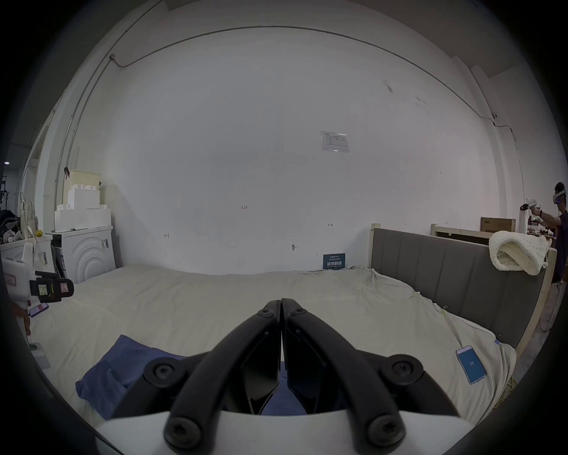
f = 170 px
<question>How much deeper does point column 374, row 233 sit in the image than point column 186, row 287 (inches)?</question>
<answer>10.8 inches</answer>
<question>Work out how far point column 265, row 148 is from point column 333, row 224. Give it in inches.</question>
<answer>29.1 inches</answer>
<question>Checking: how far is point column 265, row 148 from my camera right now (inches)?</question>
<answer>43.5 inches</answer>
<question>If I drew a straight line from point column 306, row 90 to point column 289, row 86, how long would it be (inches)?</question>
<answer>5.6 inches</answer>
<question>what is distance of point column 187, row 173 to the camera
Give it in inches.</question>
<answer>42.0 inches</answer>
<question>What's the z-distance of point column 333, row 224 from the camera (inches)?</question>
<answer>46.8 inches</answer>
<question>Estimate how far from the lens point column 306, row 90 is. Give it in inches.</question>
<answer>42.7 inches</answer>
